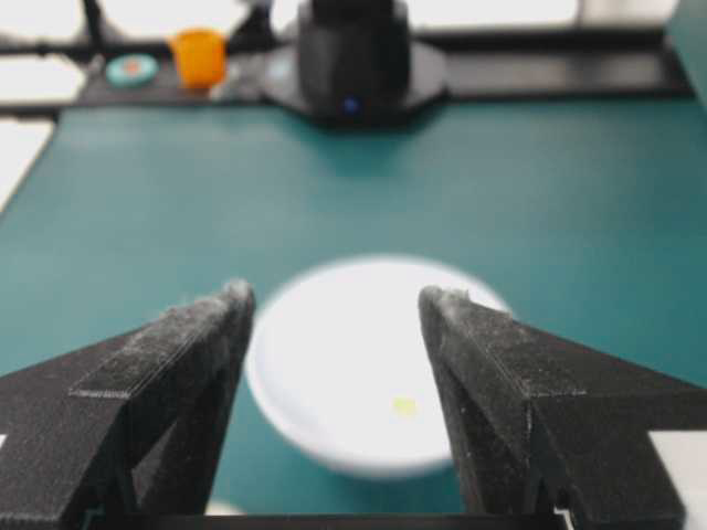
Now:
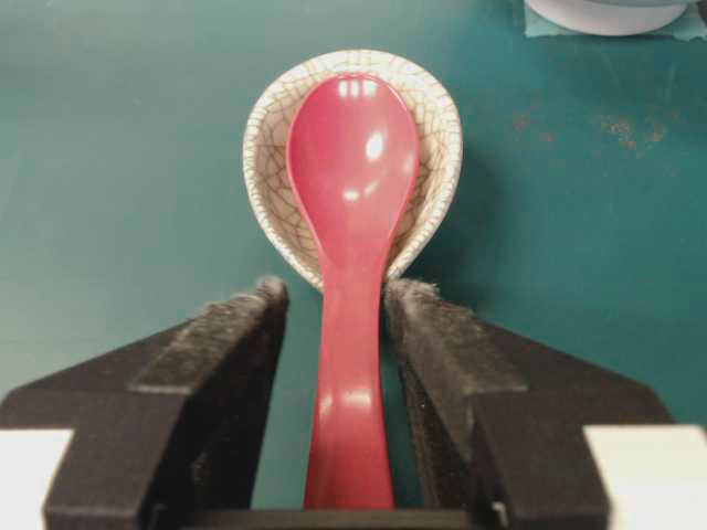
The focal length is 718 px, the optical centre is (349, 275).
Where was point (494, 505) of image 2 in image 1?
on the gripper
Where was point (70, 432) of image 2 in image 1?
on the gripper
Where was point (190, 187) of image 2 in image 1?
out of view
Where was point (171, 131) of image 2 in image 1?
out of view
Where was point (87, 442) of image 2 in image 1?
on the gripper
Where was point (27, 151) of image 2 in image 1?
out of view
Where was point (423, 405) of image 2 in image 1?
on the gripper
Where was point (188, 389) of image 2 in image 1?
on the gripper
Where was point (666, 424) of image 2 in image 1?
on the gripper
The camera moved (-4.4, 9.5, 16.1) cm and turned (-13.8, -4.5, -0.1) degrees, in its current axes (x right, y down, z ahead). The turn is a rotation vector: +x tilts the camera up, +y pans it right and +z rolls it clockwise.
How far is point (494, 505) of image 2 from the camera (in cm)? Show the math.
Match in image 1: it moves with the camera, so can't triangulate
Depth by eye ≈ 8.2 cm
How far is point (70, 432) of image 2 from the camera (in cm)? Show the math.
Match in image 1: it moves with the camera, so can't triangulate
Depth by eye ≈ 7.8 cm
